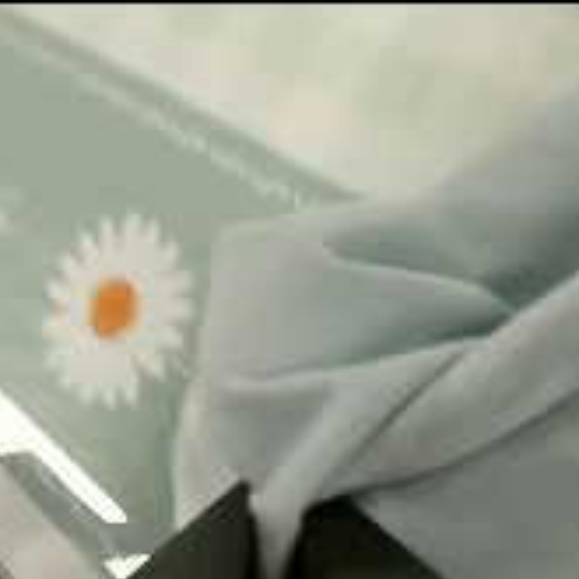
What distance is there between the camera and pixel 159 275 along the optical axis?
1.555ft

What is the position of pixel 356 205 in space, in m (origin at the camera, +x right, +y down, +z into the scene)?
(0.033, -0.042, 0.409)

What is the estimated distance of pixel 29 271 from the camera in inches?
21.09

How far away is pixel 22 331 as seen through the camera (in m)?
0.533

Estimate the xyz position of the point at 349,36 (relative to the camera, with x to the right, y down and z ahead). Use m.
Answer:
(0.031, -0.130, 0.426)

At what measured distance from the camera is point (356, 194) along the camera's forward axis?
16.14 inches

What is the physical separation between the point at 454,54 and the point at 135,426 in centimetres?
26.8

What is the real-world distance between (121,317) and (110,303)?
0.013 m

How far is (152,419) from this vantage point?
464 mm

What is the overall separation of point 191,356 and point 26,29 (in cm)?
27.5

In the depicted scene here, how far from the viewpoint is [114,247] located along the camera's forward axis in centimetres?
49.6

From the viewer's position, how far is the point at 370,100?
414mm

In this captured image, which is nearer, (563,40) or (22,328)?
(563,40)

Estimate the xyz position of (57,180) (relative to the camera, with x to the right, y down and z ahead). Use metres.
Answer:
(-0.152, -0.071, 0.530)

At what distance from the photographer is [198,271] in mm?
459

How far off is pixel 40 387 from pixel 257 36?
25.8 cm

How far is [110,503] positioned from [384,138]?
26.4 cm

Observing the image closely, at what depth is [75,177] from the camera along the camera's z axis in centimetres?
52.2

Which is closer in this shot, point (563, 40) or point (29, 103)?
point (563, 40)

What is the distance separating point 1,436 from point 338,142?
0.303m

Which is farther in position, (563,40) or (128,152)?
(128,152)
